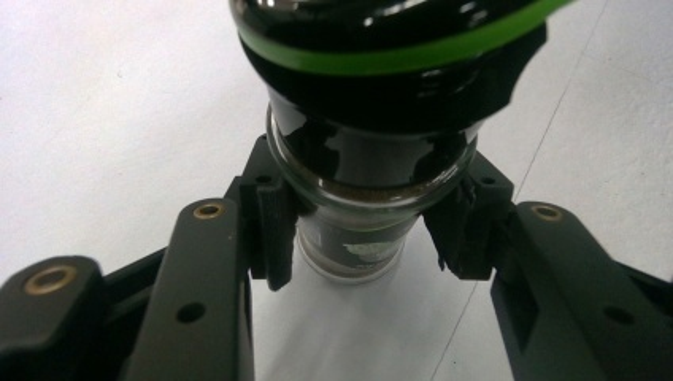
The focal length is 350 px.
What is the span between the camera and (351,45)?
34 millimetres

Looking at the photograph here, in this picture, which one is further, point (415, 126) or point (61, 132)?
point (61, 132)

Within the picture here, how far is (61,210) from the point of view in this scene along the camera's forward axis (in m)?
0.14

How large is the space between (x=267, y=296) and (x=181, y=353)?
3.73 inches

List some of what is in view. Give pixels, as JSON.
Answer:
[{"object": "small glass jar", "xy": [373, 159]}]

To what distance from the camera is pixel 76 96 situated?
0.554 ft

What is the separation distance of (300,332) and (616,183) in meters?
0.15

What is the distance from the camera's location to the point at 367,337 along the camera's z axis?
12.3 cm

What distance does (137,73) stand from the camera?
175mm

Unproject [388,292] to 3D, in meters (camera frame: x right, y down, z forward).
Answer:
(0.019, 0.039, 0.130)

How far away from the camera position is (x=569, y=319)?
4.3cm

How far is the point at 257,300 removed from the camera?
128 millimetres

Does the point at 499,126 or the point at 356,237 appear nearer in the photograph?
the point at 356,237

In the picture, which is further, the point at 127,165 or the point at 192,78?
the point at 192,78

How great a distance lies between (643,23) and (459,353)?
0.709ft

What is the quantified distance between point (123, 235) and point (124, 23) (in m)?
0.13

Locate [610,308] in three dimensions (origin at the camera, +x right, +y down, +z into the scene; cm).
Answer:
(3.5, 1.5, 4.4)

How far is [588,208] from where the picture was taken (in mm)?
146
